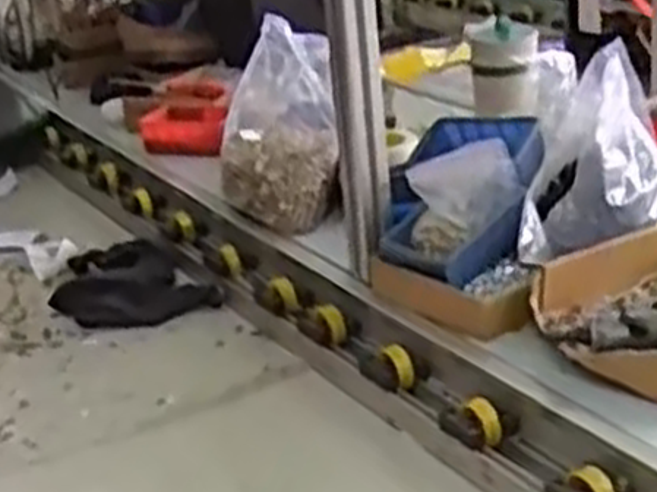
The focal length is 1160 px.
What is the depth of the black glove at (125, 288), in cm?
151.0
